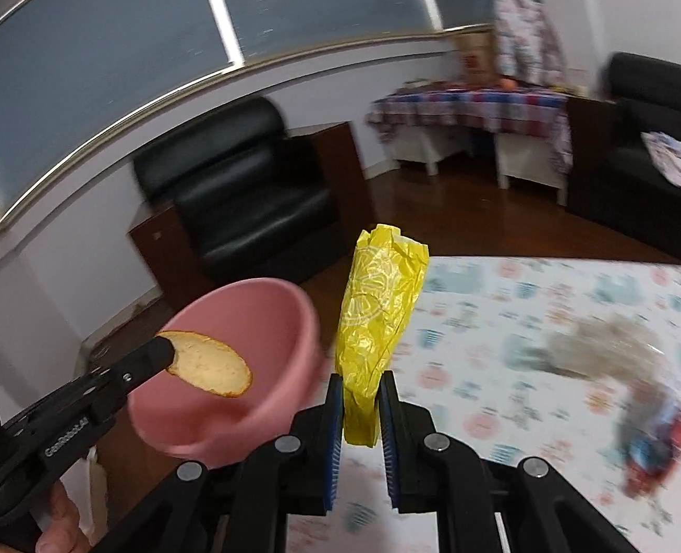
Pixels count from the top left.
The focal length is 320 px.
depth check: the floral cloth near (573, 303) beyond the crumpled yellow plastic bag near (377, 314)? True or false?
true
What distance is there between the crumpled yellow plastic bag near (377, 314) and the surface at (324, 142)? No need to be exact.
approx. 111cm
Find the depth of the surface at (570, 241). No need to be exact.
approx. 103cm
